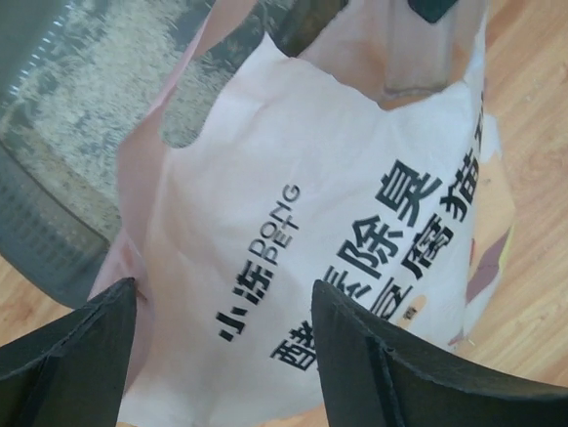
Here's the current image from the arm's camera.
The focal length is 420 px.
If you kept only the pixel columns with index below width / 2, would the part of the litter box seen at <54, 67> still be visible? yes
Is a small leftward camera yaw a good way to centre the litter box seen at <54, 67>? yes
